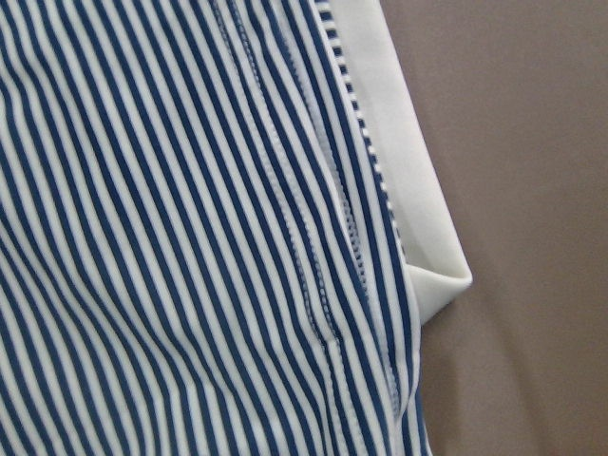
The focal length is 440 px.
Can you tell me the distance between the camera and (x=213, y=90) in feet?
0.51

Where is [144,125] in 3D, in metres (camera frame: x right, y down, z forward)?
(-0.055, -0.035, 0.152)

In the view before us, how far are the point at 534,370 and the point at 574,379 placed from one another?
1.5 centimetres

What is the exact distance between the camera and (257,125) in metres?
0.15

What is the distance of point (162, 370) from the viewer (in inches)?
6.01

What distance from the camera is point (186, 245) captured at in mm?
151

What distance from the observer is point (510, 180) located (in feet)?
0.53

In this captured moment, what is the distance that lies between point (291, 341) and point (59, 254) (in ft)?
0.28

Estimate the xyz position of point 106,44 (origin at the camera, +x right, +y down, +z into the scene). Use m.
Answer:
(-0.069, -0.063, 0.152)

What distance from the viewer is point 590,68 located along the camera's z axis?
0.539ft

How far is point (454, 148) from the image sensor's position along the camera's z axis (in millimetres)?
161

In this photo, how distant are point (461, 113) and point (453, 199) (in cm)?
3.2

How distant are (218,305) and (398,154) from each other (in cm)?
8.1

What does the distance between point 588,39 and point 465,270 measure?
0.10 m

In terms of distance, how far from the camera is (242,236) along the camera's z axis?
15.2 cm

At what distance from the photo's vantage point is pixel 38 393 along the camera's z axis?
0.490ft

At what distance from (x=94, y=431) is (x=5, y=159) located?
0.10m

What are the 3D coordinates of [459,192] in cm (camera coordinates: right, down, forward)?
(5.6, -1.3, 16.1)
